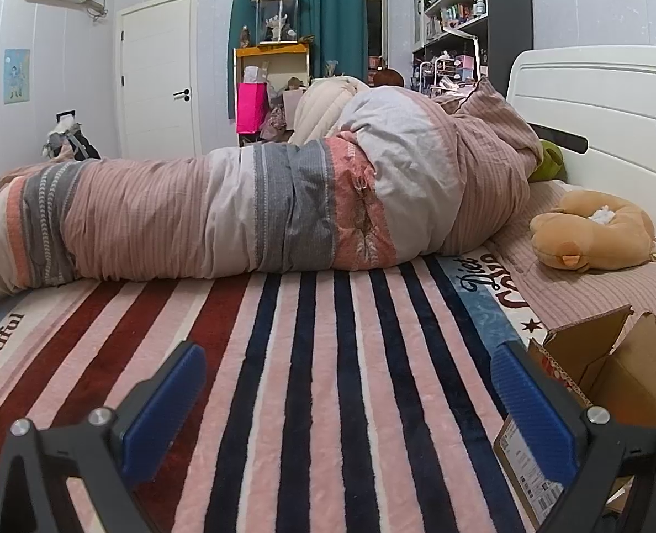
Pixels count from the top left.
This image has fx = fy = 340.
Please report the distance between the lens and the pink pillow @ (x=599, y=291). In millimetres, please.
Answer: Approximately 419mm.
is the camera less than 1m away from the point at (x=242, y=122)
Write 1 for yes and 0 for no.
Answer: 0
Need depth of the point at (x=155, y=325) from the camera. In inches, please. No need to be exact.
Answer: Approximately 21in.
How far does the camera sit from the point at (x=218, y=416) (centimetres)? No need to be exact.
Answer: Approximately 38cm.
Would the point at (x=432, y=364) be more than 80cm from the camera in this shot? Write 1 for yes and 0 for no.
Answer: 0
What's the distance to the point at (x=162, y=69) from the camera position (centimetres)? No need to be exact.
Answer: Approximately 254cm.
